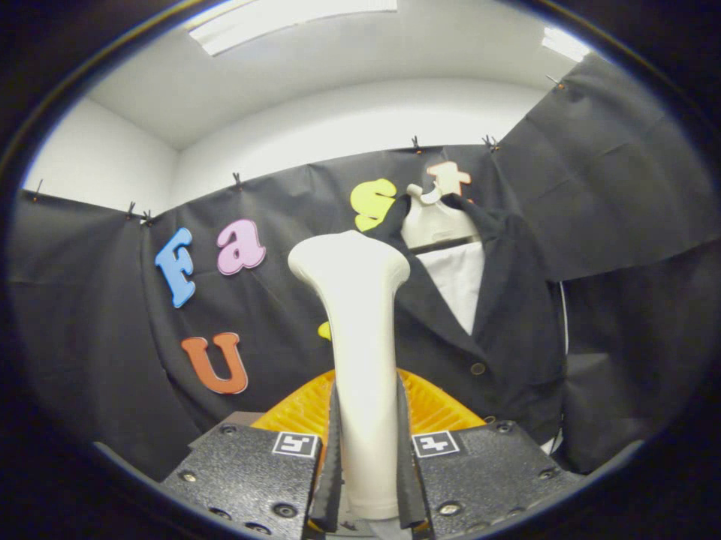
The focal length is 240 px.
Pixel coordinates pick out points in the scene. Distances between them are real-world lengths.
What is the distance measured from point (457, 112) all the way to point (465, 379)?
1.442 metres

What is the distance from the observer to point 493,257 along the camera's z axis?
1.132 ft

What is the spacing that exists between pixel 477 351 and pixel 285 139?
1277 mm

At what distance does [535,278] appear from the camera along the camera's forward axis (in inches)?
13.13

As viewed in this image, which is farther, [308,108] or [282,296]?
[308,108]

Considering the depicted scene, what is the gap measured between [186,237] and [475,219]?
1083mm

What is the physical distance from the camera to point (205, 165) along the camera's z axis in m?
1.052

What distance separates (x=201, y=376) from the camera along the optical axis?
74.0 cm

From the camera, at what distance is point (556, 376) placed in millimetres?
278

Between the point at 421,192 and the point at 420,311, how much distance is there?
25.9cm

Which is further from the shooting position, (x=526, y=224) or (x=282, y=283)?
(x=282, y=283)

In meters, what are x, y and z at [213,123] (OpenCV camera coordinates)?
(-1.082, -1.219, 1.160)

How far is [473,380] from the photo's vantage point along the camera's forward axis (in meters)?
0.295

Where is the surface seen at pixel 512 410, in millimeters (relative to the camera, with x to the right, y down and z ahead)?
(250, 269, 271)

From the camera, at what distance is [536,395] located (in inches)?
10.83

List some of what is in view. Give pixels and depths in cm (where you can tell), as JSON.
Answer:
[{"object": "white moulded hanger", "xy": [436, 217]}, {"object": "black buttoned jacket", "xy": [515, 315], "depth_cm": 32.2}, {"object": "garment steamer", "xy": [361, 352]}, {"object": "white inner shirt", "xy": [458, 280], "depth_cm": 35.5}]

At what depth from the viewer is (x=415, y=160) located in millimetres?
943

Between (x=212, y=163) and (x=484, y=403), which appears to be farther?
(x=212, y=163)
